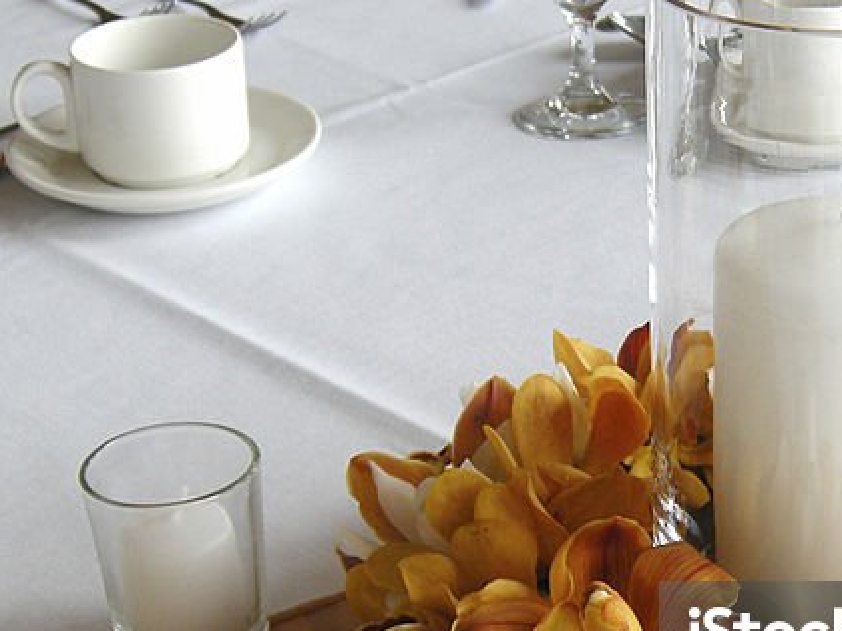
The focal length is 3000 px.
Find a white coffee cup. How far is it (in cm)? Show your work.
Pixel: (146, 100)
Opposite edges: (12, 102), (247, 96)
Size in pixels = √((247 - 12)² + (102 - 96)²) = 235 px
True size ≈ 10.6 cm
Distance = focal length · true size / size in pixels = 3000 · 10.6 / 235 = 135.3 cm
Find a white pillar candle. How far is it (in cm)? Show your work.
Pixel: (841, 391)
Opposite edges: (833, 578), (841, 204)
Size in pixels = √((841 - 833)² + (578 - 204)²) = 374 px
True size ≈ 11.7 cm
Distance = focal length · true size / size in pixels = 3000 · 11.7 / 374 = 93.9 cm
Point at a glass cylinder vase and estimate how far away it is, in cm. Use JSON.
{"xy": [833, 247], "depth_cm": 91.8}
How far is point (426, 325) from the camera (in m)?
1.26
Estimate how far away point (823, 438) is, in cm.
93.7
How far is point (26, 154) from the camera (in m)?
1.37
